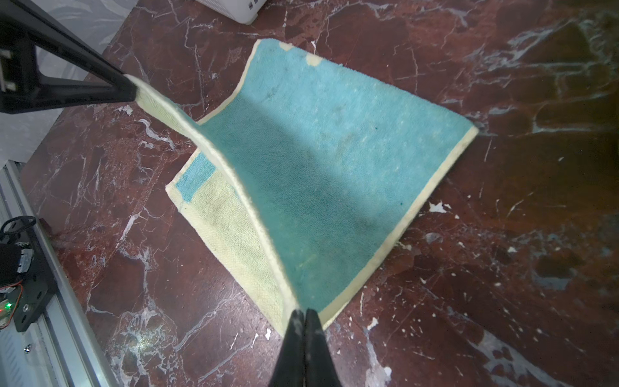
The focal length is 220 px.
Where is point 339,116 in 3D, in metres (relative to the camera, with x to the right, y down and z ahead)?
(0.039, -0.074, 0.219)

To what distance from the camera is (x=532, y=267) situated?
5.79 inches

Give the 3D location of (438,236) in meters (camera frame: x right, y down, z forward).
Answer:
(0.107, 0.030, 0.171)

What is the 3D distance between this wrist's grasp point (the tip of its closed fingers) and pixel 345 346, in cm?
10.5

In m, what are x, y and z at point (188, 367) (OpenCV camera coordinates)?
(-0.110, 0.157, 0.211)

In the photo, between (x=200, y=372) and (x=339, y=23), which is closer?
(x=200, y=372)

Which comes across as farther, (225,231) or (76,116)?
(76,116)

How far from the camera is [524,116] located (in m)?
0.17

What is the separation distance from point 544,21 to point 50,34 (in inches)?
14.99

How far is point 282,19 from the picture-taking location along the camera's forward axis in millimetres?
304

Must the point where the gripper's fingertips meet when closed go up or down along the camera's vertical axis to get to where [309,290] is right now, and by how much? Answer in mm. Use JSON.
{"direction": "down", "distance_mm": 25}

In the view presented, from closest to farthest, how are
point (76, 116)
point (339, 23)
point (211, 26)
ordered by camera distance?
point (339, 23)
point (211, 26)
point (76, 116)

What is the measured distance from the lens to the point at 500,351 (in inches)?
5.57

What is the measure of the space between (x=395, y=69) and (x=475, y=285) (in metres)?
0.19

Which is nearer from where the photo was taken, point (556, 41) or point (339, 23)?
point (556, 41)

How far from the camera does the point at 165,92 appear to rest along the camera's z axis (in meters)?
0.35

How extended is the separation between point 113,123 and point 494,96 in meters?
0.54

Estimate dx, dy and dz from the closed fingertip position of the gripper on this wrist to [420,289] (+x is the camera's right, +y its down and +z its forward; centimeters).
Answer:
(9.1, 1.7, 7.1)

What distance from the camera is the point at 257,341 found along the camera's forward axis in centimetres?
19.6

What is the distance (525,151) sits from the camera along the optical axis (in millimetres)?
166

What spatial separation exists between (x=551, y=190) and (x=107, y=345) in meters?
0.45

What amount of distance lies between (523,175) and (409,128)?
0.09 meters

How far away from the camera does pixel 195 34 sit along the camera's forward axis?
372mm

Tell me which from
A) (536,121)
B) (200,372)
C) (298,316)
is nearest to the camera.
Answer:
(298,316)

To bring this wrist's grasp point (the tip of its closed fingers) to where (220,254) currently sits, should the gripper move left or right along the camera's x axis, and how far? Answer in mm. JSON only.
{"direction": "left", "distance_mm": 85}

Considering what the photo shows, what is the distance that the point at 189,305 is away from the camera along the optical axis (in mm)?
230

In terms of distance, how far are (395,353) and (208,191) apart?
0.774 ft
